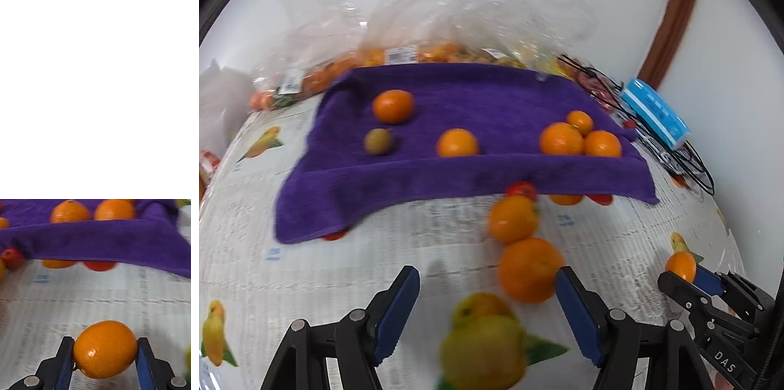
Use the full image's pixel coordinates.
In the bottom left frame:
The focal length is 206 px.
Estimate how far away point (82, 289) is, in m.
0.184
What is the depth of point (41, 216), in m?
0.268
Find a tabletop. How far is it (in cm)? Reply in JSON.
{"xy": [168, 297], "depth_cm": 17.1}
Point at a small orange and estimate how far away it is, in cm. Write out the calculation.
Position in the image: (105, 349)
Opposite edges: (74, 359), (136, 340)
Size in the image = √((136 − 74)² + (359 − 340)²) = 65 px
Physical size ≈ 3.5 cm
Distance from the camera = focal length × physical size / size in the image = 206 × 3.5 / 65 = 11.1 cm
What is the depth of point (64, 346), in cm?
10.6
